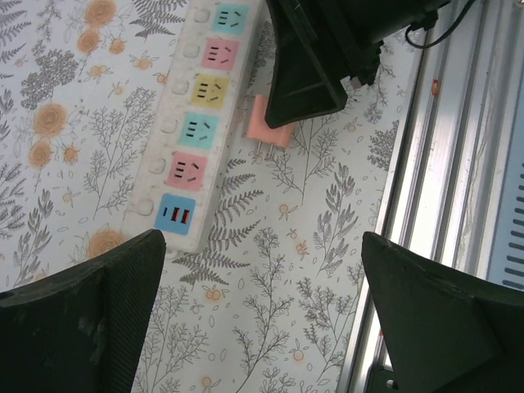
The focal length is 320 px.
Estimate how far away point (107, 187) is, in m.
0.345
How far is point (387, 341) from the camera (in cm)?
11.7
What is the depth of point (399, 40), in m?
0.337
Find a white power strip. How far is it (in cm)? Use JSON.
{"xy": [173, 201], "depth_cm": 30.1}
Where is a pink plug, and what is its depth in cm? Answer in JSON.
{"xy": [259, 131], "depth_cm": 30.8}
